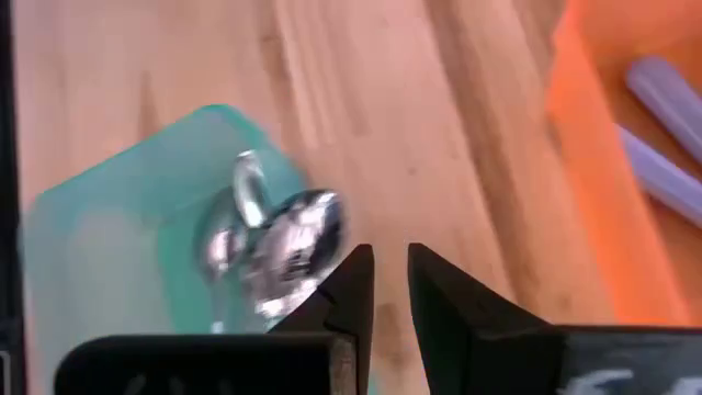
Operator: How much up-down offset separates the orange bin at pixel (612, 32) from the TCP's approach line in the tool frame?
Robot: Up: 70 millimetres.
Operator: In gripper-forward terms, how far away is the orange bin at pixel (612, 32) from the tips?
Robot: About 77 millimetres.
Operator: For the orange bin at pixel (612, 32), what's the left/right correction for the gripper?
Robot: Right: 102 millimetres.
